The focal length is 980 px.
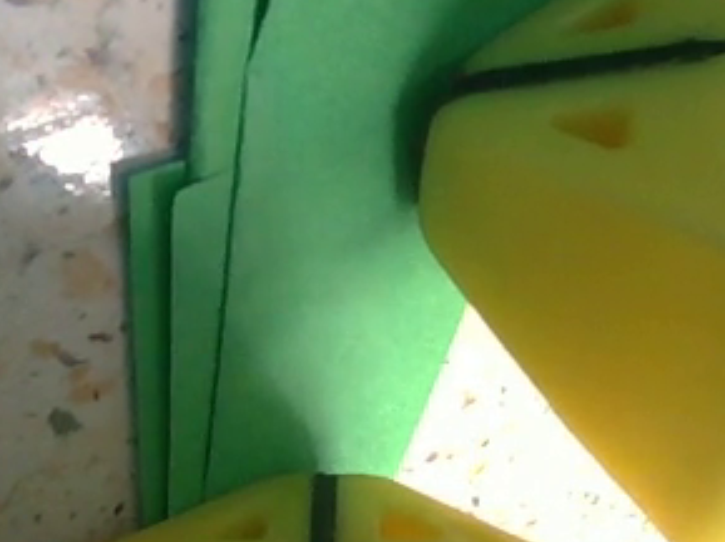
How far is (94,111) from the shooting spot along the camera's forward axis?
2.46 inches

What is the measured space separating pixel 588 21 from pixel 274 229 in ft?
0.102

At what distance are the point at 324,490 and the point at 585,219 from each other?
0.113 feet

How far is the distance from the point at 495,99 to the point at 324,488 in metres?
0.037

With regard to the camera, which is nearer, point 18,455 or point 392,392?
point 18,455

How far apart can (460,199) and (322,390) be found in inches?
0.88

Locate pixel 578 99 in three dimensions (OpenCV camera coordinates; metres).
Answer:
(0.016, -0.013, 0.072)

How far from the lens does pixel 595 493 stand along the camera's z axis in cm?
14.4

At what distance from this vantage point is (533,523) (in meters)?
0.134

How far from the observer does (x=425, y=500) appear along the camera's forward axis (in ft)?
0.282

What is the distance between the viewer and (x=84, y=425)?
0.074 meters

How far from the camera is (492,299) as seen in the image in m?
0.081

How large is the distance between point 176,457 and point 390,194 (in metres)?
0.028

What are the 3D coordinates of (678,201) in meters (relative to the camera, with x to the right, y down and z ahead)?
(0.020, -0.004, 0.063)

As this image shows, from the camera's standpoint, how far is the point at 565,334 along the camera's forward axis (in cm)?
7.6

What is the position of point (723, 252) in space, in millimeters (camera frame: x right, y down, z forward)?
(22, -1, 60)

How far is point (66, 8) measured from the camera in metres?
0.058

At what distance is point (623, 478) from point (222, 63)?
1.75 inches

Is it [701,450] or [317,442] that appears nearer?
[701,450]

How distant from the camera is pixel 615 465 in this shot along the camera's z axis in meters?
0.079
